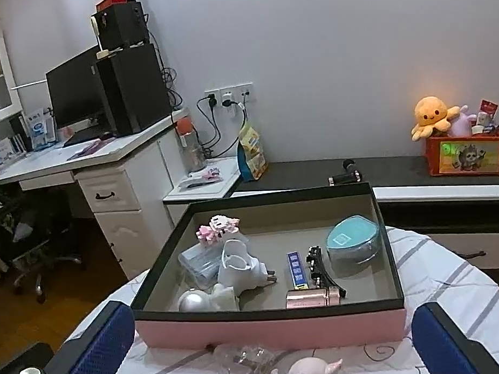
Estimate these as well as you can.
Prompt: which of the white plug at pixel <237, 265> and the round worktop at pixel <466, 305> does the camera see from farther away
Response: the white plug

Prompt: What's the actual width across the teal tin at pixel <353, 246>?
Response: approximately 6.6 cm

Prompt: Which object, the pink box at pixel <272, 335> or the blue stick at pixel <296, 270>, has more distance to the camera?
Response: the blue stick

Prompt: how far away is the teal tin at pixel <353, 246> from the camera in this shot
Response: approximately 37.5 cm

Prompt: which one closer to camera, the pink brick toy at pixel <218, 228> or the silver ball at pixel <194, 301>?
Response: the silver ball

